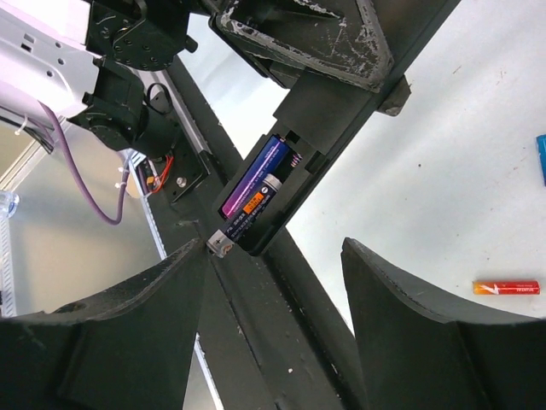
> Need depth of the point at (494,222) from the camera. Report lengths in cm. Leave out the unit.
27.7
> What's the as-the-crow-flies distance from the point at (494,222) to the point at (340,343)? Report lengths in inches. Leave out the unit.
6.8
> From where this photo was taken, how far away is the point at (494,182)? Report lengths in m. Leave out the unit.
0.284
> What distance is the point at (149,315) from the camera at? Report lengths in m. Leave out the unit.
0.083
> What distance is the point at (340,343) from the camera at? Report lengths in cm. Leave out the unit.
31.7
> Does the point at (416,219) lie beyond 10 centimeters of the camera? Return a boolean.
True
